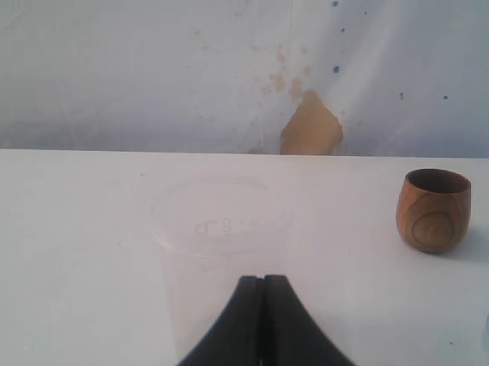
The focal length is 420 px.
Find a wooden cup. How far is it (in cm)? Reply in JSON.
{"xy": [433, 209], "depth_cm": 43.6}
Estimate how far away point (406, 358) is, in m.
0.340
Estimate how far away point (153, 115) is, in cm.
78.1
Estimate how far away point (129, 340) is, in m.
0.362
